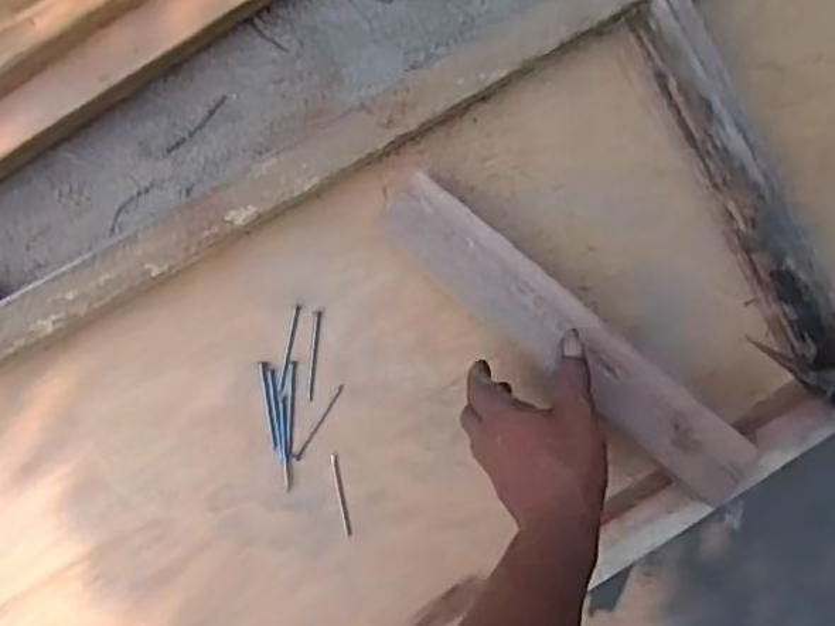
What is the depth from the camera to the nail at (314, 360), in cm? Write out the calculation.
Edges: (317, 309), (311, 401)
Real span parallel to the image plane ≈ 7.3 cm
Span in the image = √((317 - 311)² + (401 - 309)²) = 92 px
Focal length ≈ 790 px
Depth = focal length × real span / span in the image = 790 × 7.3 / 92 = 62.7 cm
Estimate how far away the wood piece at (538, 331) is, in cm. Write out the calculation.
Edges: (392, 195), (739, 484)
Real span parallel to the image plane ≈ 33.7 cm
Span in the image = √((739 - 392)² + (484 - 195)²) = 452 px
Depth = focal length × real span / span in the image = 790 × 33.7 / 452 = 58.9 cm
